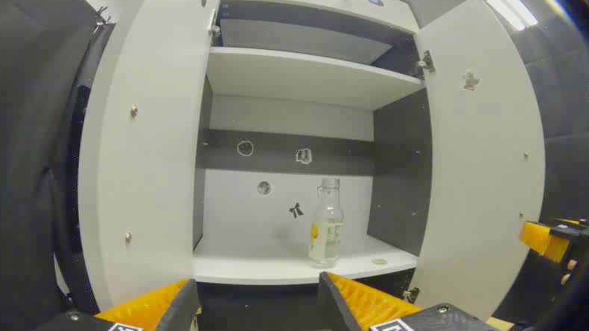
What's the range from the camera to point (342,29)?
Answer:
Roughly 51.4 cm from the viewpoint.
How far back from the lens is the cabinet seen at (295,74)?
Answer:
Its depth is about 49.7 cm.
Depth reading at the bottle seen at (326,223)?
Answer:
Maybe 44.9 cm.
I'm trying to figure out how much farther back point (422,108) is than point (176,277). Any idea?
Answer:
The gap is 26.4 cm.
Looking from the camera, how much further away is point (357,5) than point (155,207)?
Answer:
Point (357,5) is 24.5 cm farther back.
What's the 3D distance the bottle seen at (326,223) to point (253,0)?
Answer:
Just about 55.1 cm.
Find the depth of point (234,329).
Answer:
Estimated at 42.4 cm.
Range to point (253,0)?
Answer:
Point (253,0) sits about 39.1 cm away.
